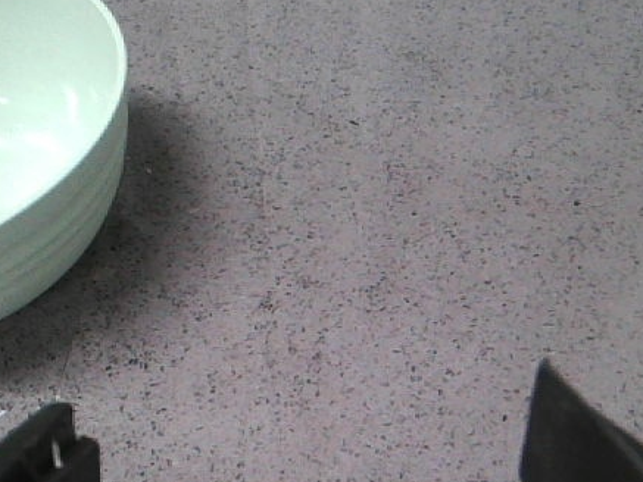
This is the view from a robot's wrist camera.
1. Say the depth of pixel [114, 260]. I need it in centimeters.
33.9 cm
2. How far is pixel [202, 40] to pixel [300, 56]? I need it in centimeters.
6.3 cm
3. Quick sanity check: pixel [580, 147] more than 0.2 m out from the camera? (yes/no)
yes
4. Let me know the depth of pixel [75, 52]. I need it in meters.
0.335 m
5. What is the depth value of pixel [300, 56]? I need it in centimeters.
44.3 cm
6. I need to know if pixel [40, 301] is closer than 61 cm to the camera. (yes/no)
yes
